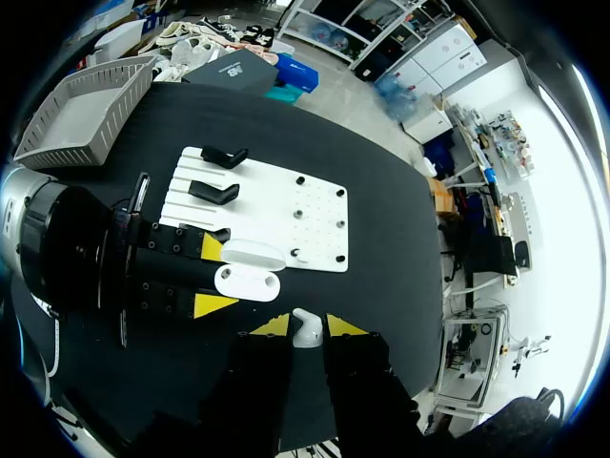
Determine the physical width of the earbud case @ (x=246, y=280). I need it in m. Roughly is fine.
0.04 metres
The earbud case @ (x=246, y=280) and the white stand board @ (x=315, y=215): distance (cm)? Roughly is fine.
21 centimetres
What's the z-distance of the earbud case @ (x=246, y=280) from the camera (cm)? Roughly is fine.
14 centimetres
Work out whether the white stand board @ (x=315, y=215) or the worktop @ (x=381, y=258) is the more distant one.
the worktop
